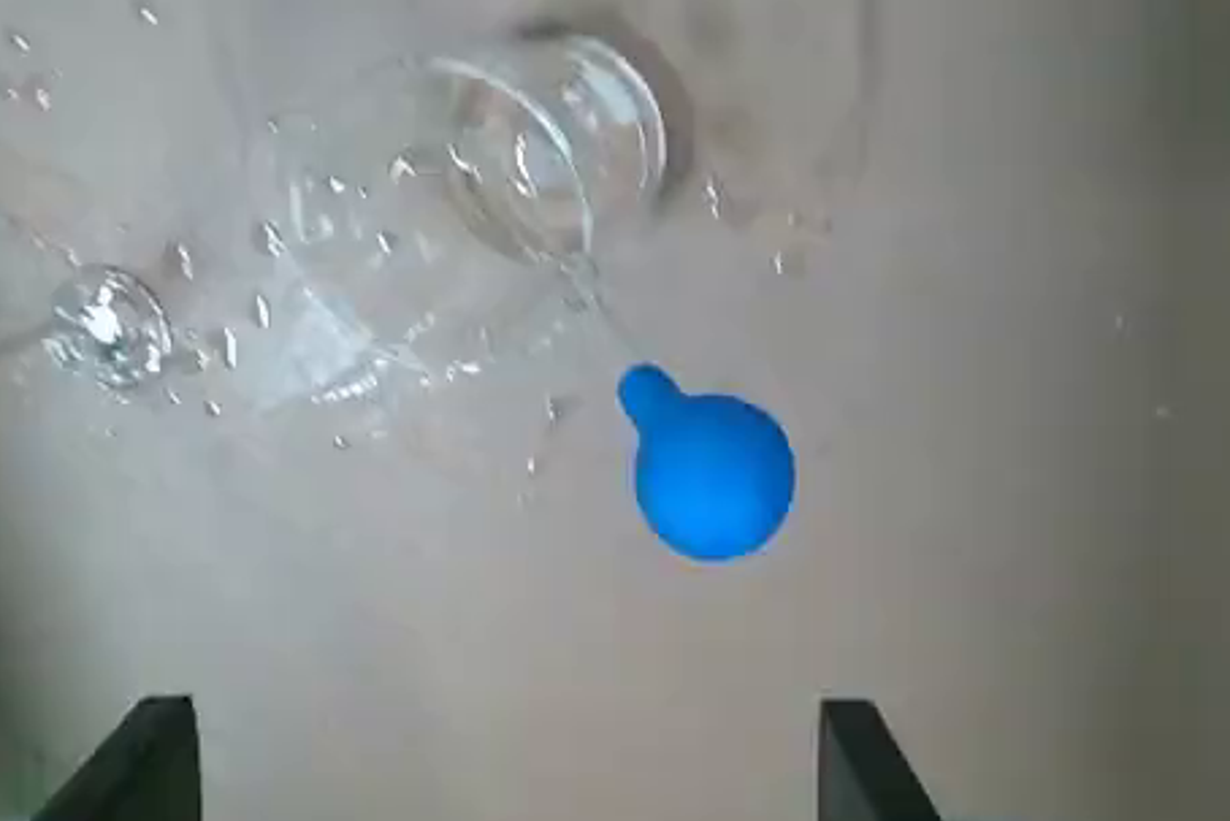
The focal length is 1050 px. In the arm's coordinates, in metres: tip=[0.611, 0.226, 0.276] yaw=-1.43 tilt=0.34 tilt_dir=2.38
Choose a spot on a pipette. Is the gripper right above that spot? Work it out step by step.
Pipette: at (713, 475)
Where the gripper would land: (628, 495)
Gap right in the picture ≈ 0.019 m
Gap up in the picture ≈ 0.009 m
Picture right, in the arm's axes = (cos(yaw), sin(yaw)) = (cos(-1.43), sin(-1.43)) = (0.140, -0.990)
Picture up, in the arm's axes = (-sin(yaw), cos(yaw)) = (0.990, 0.140)
Move = gap right · picture right + gap up · picture up = 0.019 · (0.140, -0.990) + 0.009 · (0.990, 0.140) = (0.012, -0.018) m
Target = tip + move = (0.611, 0.226) + (0.012, -0.018) = (0.623, 0.208) m
Length of the move = √(0.012² + (-0.018)²) = 0.022 m
Lined up (within 0.02 m)? 0.022 ≥ 0.02, so no
